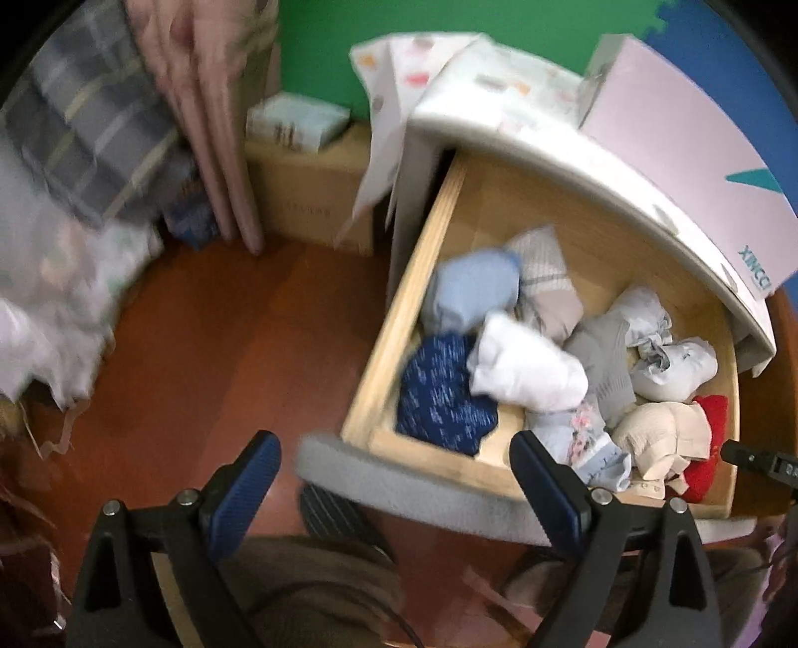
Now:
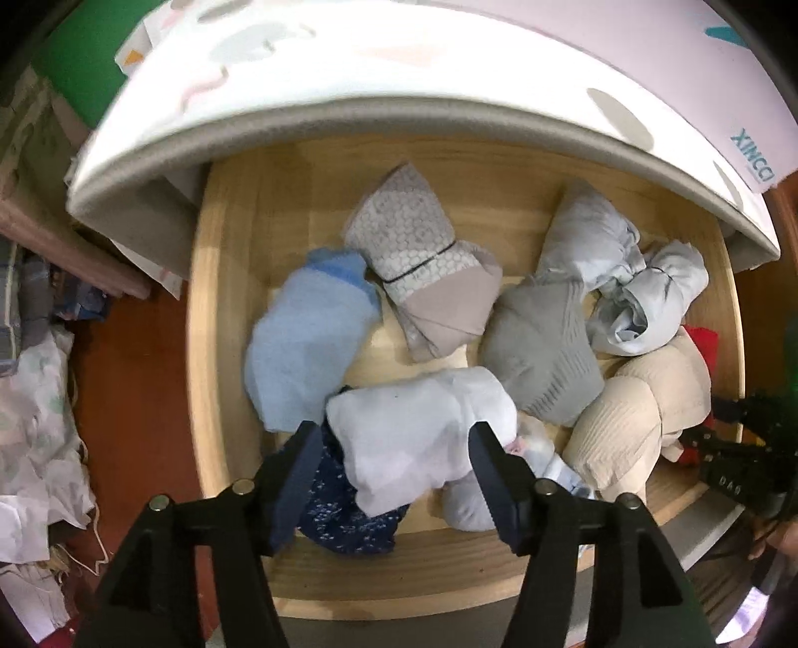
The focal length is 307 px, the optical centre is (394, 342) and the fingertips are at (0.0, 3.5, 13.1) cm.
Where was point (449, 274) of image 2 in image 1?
[562, 289]
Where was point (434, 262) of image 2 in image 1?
[555, 280]
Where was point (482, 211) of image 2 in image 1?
[578, 277]
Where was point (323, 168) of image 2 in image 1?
[490, 210]
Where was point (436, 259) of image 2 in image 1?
[556, 279]
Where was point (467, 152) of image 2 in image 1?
[578, 243]
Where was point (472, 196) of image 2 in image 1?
[575, 266]
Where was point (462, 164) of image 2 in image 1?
[574, 248]
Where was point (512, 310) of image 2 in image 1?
[586, 330]
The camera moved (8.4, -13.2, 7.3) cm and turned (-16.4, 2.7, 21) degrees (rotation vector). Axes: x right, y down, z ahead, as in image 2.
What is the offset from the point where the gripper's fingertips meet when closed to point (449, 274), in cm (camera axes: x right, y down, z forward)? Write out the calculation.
In image 1: (562, 289)
Lens distortion: too large to triangulate
Depth by eye ≈ 15.0 cm
Right of the camera = (x − centre x) × depth / focal length = (449 − 394) × 15.0 / 307 = 2.7 cm
Down from the camera = (y − centre y) × depth / focal length = (274 − 342) × 15.0 / 307 = -3.3 cm
From the fingertips = (right, down, depth) − fingertips = (2.7, -3.3, 15.0) − (0.0, 3.5, 13.1) = (2.7, -6.8, 1.9) cm
Is that point where the fingertips would close? no
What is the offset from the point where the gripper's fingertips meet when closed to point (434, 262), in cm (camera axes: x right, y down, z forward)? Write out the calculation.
In image 1: (555, 280)
Lens distortion: too large to triangulate
Depth by eye ≈ 15.1 cm
Right of the camera = (x − centre x) × depth / focal length = (434 − 394) × 15.1 / 307 = 2.0 cm
Down from the camera = (y − centre y) × depth / focal length = (262 − 342) × 15.1 / 307 = -3.9 cm
From the fingertips = (right, down, depth) − fingertips = (2.0, -3.9, 15.1) − (0.0, 3.5, 13.1) = (2.0, -7.4, 2.0) cm
Is that point where the fingertips would close? no
